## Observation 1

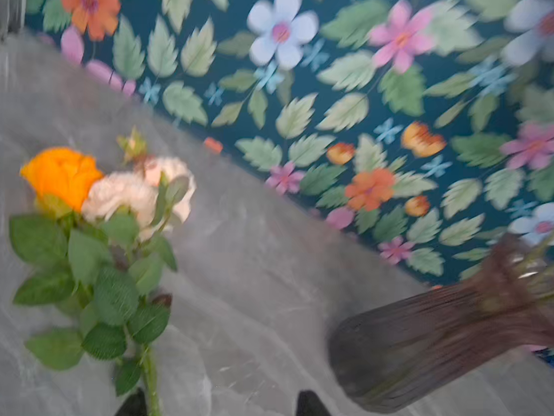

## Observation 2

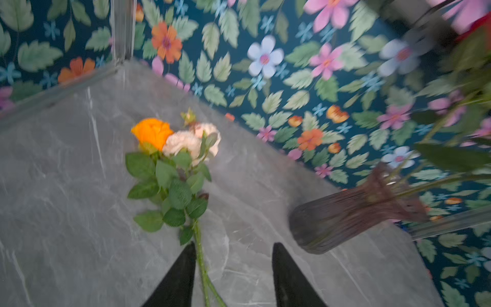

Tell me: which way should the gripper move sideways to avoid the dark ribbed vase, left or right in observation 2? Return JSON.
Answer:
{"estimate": "left"}
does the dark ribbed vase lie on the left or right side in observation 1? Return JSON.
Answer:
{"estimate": "right"}
